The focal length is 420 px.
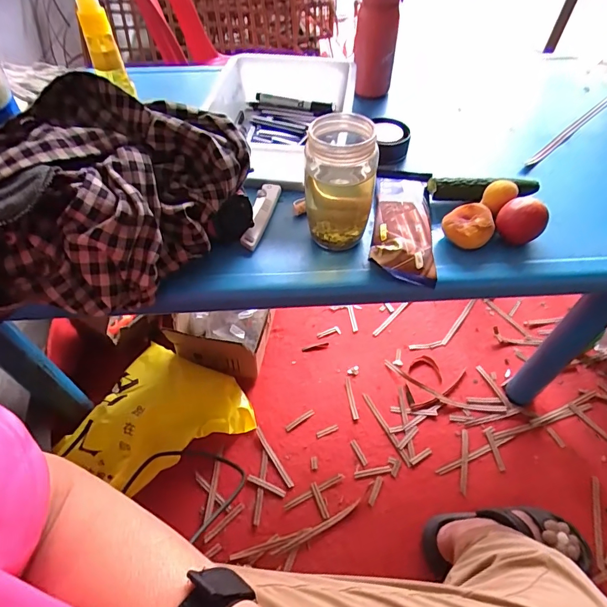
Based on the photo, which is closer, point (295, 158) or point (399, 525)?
point (295, 158)

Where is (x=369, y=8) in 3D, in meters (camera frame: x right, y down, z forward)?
(0.102, -0.457, 0.651)

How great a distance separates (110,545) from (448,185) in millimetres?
509

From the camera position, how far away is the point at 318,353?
0.96m

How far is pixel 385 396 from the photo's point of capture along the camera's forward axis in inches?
35.45

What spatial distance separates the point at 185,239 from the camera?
428 mm

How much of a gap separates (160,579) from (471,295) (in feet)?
1.35

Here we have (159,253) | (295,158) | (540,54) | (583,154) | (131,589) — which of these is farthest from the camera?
(540,54)

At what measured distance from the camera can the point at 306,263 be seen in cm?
49.6

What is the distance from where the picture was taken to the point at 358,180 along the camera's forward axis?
431 millimetres

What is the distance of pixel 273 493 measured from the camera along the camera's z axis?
77.8cm

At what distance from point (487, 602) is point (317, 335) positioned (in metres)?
0.68

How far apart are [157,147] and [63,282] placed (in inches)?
6.08

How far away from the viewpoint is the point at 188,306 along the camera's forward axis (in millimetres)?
467

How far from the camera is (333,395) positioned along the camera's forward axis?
90.5 cm

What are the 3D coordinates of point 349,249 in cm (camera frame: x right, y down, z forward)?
(5.5, -6.4, 50.3)

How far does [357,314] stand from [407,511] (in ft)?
1.42

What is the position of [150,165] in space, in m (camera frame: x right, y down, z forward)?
(-0.143, -0.130, 0.394)

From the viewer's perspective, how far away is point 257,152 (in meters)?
0.50

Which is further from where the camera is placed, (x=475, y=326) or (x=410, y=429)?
(x=475, y=326)

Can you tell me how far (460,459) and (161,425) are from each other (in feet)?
1.87

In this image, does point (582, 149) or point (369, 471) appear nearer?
point (582, 149)

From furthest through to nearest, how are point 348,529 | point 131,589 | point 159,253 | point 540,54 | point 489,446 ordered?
point 540,54, point 489,446, point 348,529, point 159,253, point 131,589
